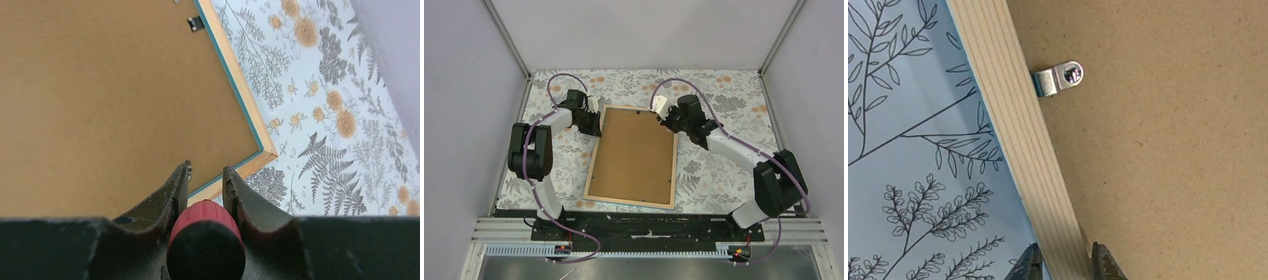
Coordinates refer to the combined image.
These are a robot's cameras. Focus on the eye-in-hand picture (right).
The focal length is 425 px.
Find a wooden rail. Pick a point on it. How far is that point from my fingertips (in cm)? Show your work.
Where the fingertips would meet: pixel (1067, 257), depth ≈ 14.9 cm
Wooden rail: pixel (1012, 115), depth ≈ 12.4 cm
Ahead = object depth - fingertip depth = 12.4 - 14.9 = -2.5 cm
Right of the fingertips ≈ -1.5 cm
Down from the fingertips ≈ -4.5 cm
Total distance = sqrt(ahead^2 + right^2 + down^2) = sqrt((-2.5)^2 + (-1.5)^2 + (-4.5)^2) = 5.4 cm
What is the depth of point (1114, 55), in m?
0.136
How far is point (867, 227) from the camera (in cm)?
14.0
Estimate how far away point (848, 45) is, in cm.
12.0
